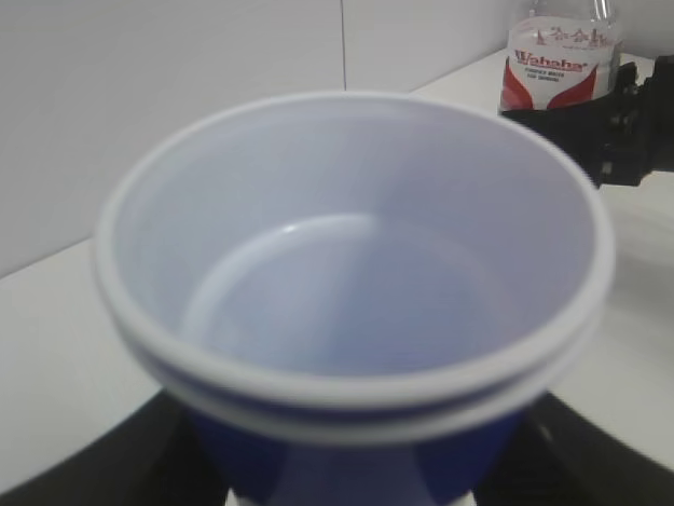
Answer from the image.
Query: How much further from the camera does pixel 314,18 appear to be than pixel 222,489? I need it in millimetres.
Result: 389mm
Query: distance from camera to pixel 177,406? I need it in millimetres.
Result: 88mm
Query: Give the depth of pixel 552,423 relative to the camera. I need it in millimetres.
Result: 82mm
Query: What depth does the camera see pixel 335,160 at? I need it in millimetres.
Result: 111mm
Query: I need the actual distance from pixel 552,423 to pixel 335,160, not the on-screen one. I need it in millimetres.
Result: 63mm
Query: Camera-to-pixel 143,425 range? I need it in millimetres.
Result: 83mm
